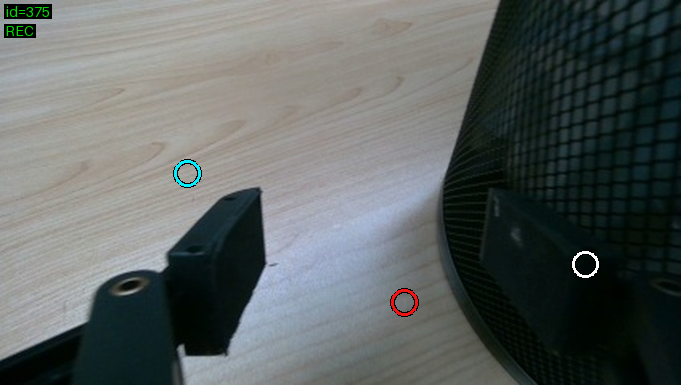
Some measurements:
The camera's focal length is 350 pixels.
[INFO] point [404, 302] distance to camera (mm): 161
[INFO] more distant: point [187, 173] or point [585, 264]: point [187, 173]
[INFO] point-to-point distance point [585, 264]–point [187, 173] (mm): 191
